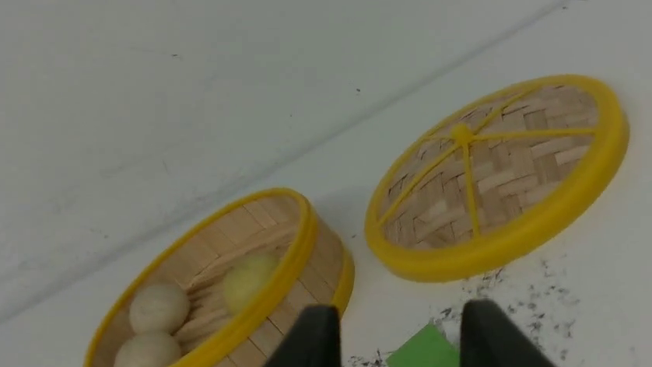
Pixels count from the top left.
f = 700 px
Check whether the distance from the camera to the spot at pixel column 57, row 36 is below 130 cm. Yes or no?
Yes
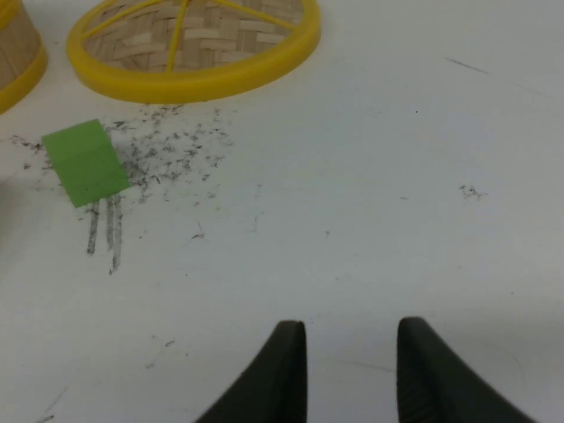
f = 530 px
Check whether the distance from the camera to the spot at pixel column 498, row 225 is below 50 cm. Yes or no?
Yes
